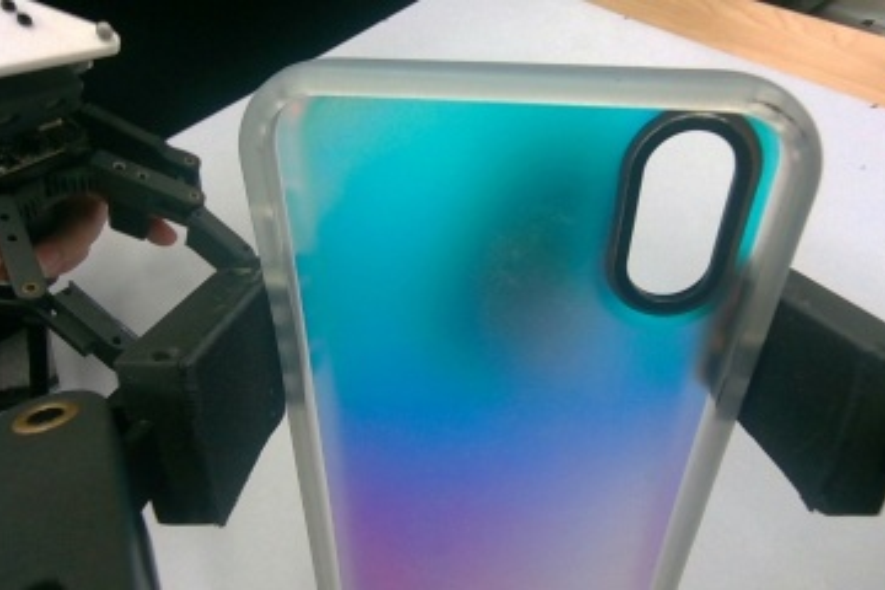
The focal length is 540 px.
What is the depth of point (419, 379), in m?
0.077
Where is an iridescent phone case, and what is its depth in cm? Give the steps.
Location: (517, 342)
Opposite edges: (274, 324), (768, 324)
Size in the image = 768 - 274 = 494 px
Physical size: about 6.8 cm
Depth = focal length * physical size / size in the image = 540 * 6.8 / 494 = 7.4 cm
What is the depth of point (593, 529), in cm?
8.9
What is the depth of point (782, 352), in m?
0.074
